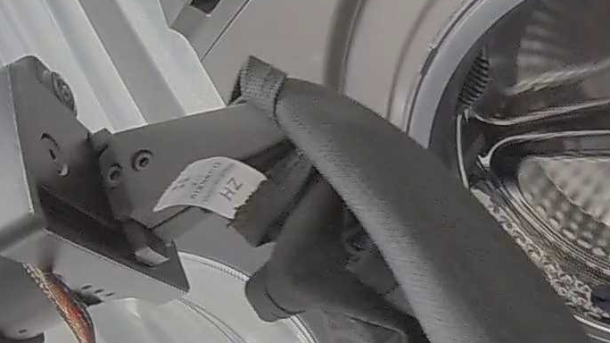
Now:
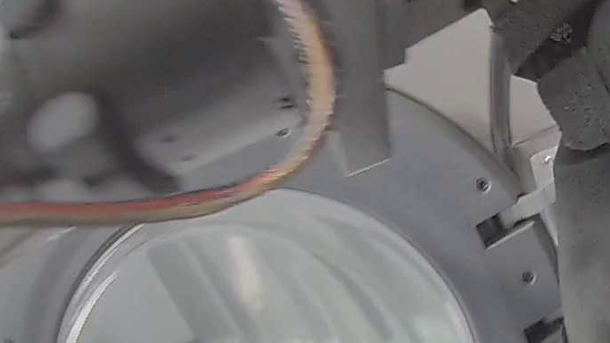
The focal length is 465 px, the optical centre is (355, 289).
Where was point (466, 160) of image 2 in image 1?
hidden
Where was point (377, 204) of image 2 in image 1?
[234, 253]
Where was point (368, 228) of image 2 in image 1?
[228, 273]
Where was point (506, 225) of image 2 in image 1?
hidden
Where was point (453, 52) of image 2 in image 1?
hidden
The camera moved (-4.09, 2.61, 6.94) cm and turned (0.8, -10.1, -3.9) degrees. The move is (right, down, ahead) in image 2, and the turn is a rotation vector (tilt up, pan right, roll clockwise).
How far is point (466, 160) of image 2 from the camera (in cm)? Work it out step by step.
In image 1: hidden, so can't triangulate
Estimated depth ≈ 27.8 cm
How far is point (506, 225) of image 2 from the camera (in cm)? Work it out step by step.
In image 1: hidden, so can't triangulate
Estimated depth ≈ 29.0 cm
